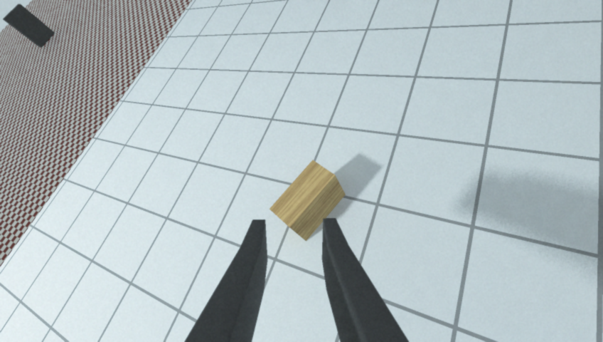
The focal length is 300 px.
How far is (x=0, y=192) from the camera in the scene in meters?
1.671

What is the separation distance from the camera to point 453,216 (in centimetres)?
18.8

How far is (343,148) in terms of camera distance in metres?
0.239

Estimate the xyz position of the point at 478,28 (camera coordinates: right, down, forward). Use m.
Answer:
(0.149, -0.120, 0.250)

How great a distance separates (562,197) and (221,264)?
0.745 ft

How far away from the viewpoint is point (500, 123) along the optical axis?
20.5 centimetres

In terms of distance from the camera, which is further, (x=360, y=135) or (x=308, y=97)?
(x=308, y=97)

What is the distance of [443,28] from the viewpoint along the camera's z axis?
10.33 inches

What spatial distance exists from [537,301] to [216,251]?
0.677 ft

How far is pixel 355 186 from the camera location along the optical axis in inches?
8.66

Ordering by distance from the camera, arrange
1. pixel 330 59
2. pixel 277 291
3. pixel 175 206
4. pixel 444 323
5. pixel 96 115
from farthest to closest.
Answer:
pixel 96 115
pixel 330 59
pixel 175 206
pixel 277 291
pixel 444 323

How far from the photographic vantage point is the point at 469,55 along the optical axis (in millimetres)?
240

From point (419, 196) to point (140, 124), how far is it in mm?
318

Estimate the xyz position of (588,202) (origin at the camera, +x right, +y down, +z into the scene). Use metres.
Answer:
(0.162, 0.018, 0.167)

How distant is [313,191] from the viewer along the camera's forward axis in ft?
0.632

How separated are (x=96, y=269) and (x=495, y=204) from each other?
324 mm

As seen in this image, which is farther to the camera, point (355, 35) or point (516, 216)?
point (355, 35)
